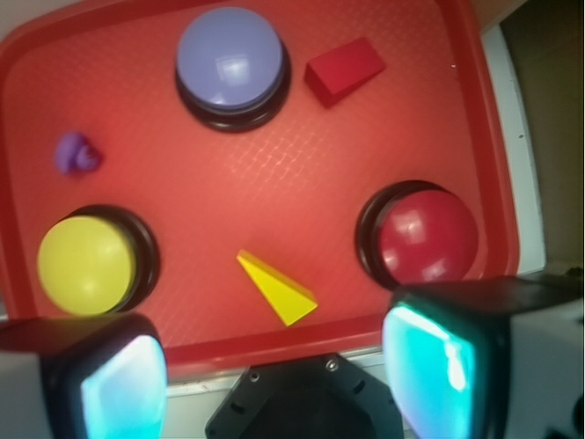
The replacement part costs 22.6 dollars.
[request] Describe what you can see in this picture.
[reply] A red tray holds a yellow, a red and a lavender button with dark bases, along with a red block, a yellow wedge and a small purple object, with a gripper at the bottom edge.
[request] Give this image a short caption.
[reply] Colourful buttons and blocks on a red tray
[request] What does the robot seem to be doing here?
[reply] Possibly pressing buttons or handling blocks
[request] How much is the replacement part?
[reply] 22.6 dollars
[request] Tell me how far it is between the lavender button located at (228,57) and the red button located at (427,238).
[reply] 18.0 cm.
